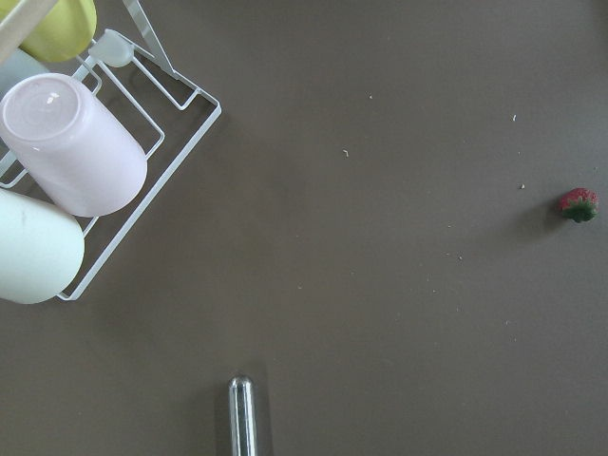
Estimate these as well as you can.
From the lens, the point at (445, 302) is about 0.41 m away.
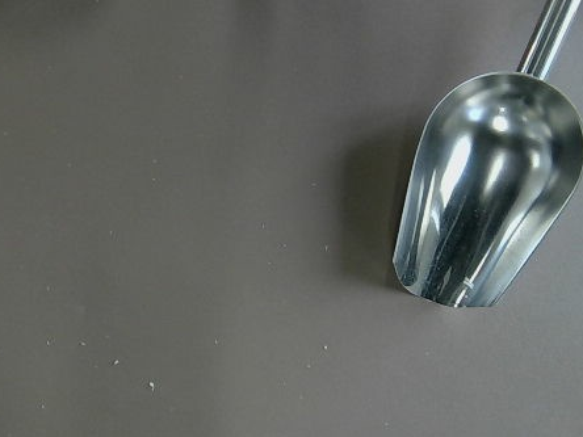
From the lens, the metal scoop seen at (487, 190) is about 0.38 m away.
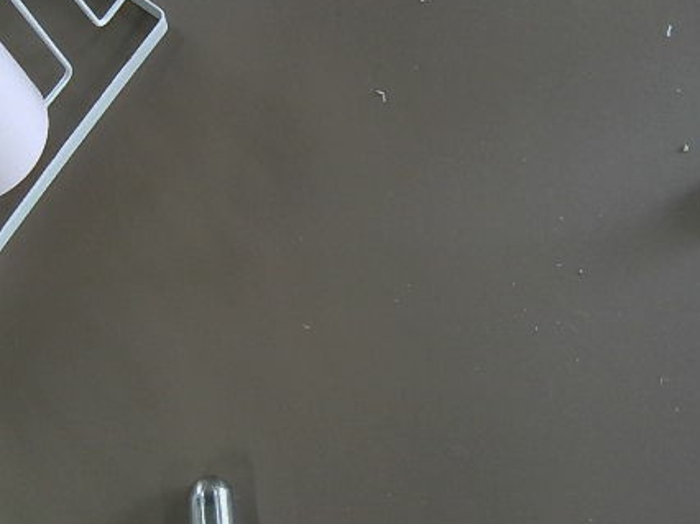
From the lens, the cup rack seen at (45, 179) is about 0.41 m away.
